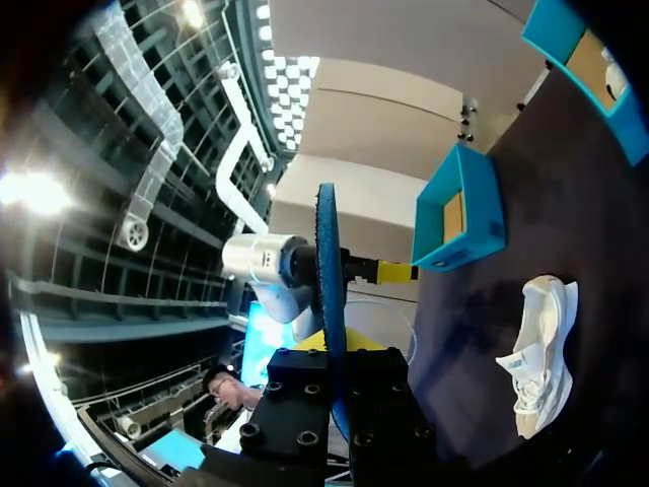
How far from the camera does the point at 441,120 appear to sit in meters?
1.880

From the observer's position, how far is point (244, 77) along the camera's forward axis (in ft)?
13.238

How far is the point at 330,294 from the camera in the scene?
3.35 inches

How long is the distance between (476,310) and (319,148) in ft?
7.101

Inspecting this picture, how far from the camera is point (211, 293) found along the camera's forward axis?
6988mm

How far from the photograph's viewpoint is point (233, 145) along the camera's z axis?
4682mm

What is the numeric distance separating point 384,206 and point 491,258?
145.4 cm

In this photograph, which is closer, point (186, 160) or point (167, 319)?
point (186, 160)

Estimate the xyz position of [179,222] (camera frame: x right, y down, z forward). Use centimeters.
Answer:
(-454.1, -77.2, 485.5)

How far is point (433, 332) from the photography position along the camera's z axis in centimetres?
71.9

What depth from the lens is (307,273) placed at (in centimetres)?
33.8

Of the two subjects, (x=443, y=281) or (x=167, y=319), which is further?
(x=167, y=319)

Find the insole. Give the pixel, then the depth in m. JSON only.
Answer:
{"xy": [327, 264], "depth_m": 0.085}

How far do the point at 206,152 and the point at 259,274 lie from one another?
6.495 meters

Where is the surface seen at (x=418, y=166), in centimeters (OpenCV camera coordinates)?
(88.5, -92.1, 213.9)

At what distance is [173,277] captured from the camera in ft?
16.369

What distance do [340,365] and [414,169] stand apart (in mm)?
2433

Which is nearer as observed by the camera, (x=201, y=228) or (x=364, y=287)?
(x=364, y=287)
